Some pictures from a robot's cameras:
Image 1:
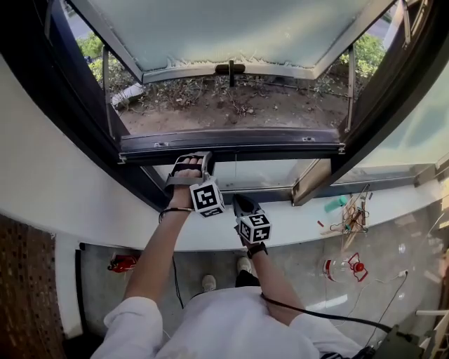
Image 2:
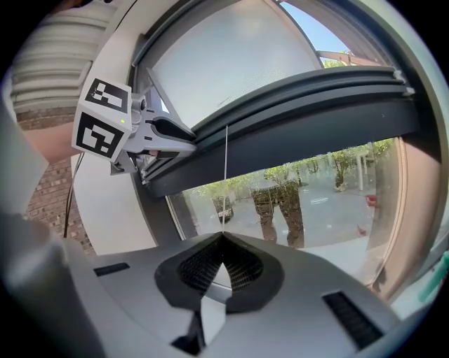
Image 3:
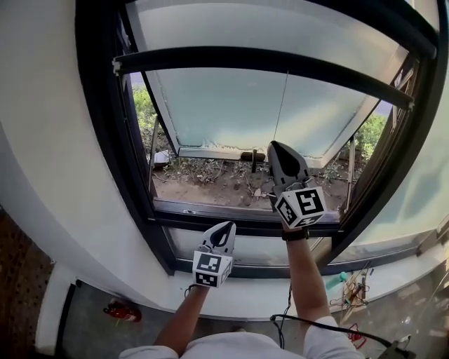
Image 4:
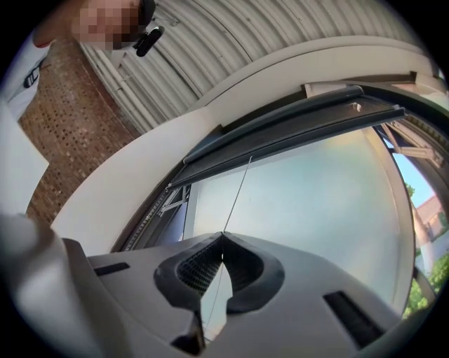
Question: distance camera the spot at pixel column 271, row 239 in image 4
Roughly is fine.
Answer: 28 centimeters

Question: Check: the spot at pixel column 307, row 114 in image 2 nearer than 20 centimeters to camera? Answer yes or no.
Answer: Yes

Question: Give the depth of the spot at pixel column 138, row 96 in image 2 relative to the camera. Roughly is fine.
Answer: 10 centimeters

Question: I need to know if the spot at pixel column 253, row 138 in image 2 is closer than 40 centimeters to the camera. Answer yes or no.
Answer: Yes

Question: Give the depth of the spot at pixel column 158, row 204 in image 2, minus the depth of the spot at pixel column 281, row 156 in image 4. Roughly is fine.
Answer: 7 centimeters

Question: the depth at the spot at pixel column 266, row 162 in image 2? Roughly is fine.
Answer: 17 centimeters

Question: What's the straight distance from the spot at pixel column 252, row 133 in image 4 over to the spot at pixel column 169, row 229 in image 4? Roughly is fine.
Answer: 55 centimeters

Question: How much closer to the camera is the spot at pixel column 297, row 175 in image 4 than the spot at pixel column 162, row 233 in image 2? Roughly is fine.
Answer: 11 centimeters

